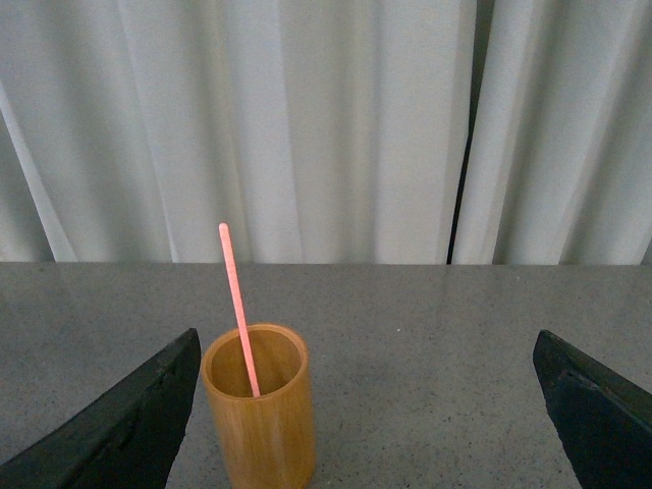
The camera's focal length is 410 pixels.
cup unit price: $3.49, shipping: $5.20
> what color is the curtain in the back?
light grey / off-white
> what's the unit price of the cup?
$3.49
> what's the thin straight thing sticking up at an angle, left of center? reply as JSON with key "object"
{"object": "pink stick, looks like a straw or chopstick"}
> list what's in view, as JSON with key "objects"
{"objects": ["brown cup", "pink stick", "grey table surface", "light grey curtain", "two black gripper fingers"]}
> Please tell me the depth of the holder @ 259,428 as seen from the camera.
Approx. 11.0 inches.
